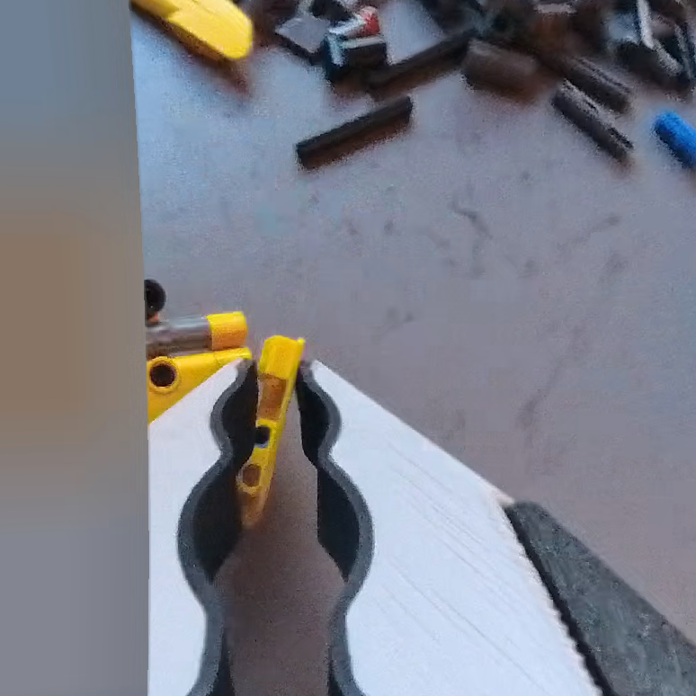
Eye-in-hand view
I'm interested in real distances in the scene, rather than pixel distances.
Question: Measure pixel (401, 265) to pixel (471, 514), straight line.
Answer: Straight line: 9.6 centimetres.

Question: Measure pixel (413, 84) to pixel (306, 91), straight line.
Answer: Straight line: 2.7 centimetres.

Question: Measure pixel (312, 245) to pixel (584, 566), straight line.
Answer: Straight line: 11.3 centimetres.

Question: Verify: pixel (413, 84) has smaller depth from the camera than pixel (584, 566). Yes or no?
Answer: no

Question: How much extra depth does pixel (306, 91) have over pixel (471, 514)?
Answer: Roughly 9.7 centimetres.

